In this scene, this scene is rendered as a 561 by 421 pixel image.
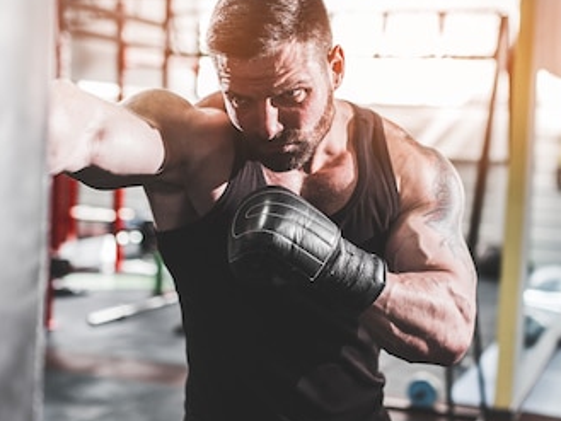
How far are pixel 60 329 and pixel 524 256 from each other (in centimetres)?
346

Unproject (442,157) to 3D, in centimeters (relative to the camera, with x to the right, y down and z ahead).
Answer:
(35, -11, 205)

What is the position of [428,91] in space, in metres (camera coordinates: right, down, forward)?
(1.69, -1.36, 10.91)

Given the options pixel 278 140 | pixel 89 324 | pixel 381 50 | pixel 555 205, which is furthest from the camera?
pixel 555 205

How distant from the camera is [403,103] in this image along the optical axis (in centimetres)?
1105

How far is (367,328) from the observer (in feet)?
5.43

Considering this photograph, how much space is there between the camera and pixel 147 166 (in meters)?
1.69

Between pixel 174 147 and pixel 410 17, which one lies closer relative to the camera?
pixel 174 147

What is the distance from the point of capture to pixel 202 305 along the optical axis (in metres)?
1.80

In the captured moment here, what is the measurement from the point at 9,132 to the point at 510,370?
15.6 ft

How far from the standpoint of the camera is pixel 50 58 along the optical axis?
0.55 metres

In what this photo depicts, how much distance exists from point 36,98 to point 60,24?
588 centimetres

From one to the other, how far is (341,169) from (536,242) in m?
8.22

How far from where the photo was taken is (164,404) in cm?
506

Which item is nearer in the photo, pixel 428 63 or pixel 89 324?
pixel 89 324

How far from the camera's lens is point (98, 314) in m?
7.14

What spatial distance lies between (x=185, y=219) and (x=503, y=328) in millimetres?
3558

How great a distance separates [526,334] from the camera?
6.04 metres

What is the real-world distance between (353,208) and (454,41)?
881 cm

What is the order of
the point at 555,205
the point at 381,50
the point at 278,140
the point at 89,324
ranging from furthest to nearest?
the point at 555,205, the point at 89,324, the point at 381,50, the point at 278,140

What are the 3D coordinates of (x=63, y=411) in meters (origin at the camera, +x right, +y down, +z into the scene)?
(-1.11, 1.03, 4.87)

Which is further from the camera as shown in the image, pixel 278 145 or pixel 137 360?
pixel 137 360

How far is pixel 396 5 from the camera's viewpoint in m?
11.4
